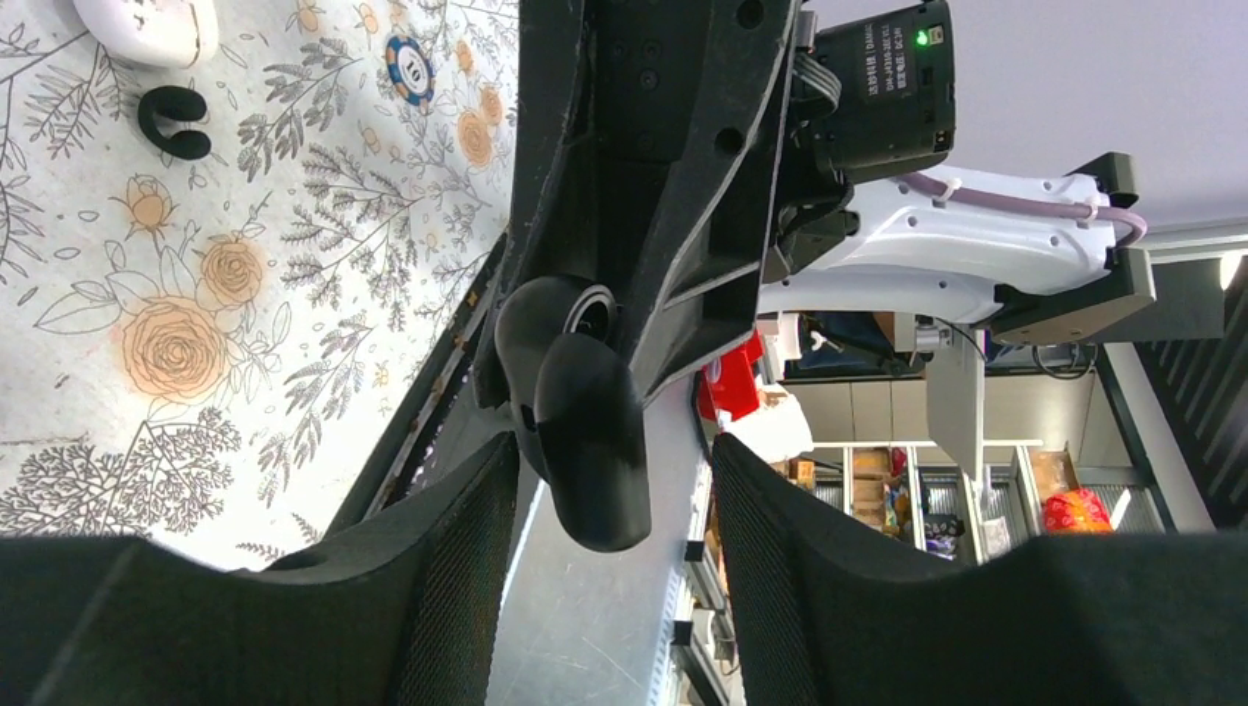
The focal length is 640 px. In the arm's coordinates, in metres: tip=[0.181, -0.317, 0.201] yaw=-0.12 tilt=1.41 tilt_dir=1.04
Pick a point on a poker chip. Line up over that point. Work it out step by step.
Poker chip: pixel (409, 66)
Where the gripper would land: (108, 463)
Gap right in the picture ≈ 0.115 m
Gap up in the picture ≈ 0.249 m
Picture right, in the arm's axes = (cos(yaw), sin(yaw)) = (cos(-0.12), sin(-0.12)) = (0.993, -0.120)
Picture up, in the arm's axes = (-sin(yaw), cos(yaw)) = (0.120, 0.993)
Move = gap right × picture right + gap up × picture up = 0.115 × (0.993, -0.120) + 0.249 × (0.120, 0.993) = (0.144, 0.233) m
New position = tip + move = (0.181, -0.317) + (0.144, 0.233) = (0.325, -0.084) m
Length of the move = √(0.144² + 0.233²) = 0.274 m
Already lined up (within 0.02 m)? 0.274 ≥ 0.02, so no
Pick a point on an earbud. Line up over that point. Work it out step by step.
Earbud: pixel (171, 102)
Where the gripper would land: (108, 463)
Gap right in the picture ≈ -0.012 m, ignoring height (the point only appears right of the landing spot because of the viewpoint)
Gap up in the picture ≈ 0.134 m
Picture right, in the arm's axes = (cos(yaw), sin(yaw)) = (cos(-0.12), sin(-0.12)) = (0.993, -0.120)
Picture up, in the arm's axes = (-sin(yaw), cos(yaw)) = (0.120, 0.993)
Move = gap right × picture right + gap up × picture up = -0.012 × (0.993, -0.120) + 0.134 × (0.120, 0.993) = (0.004, 0.135) m
New position = tip + move = (0.181, -0.317) + (0.004, 0.135) = (0.185, -0.182) m
Length of the move = √(0.004² + 0.135²) = 0.135 m
Already lined up (within 0.02 m)? 0.135 ≥ 0.02, so no
